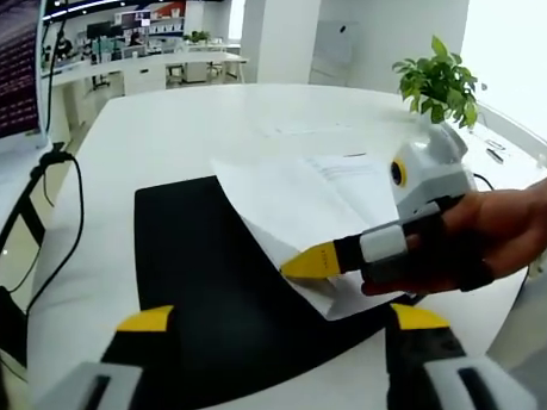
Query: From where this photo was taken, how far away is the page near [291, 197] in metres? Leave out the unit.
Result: 0.37
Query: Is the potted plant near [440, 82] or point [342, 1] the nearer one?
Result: potted plant near [440, 82]
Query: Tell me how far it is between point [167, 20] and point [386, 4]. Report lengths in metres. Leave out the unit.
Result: 6.37
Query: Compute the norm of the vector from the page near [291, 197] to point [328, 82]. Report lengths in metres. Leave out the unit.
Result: 3.50
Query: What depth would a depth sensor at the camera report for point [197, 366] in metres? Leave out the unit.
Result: 0.18
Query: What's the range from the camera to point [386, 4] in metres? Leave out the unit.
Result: 2.08
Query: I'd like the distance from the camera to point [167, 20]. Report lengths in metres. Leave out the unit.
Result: 5.44
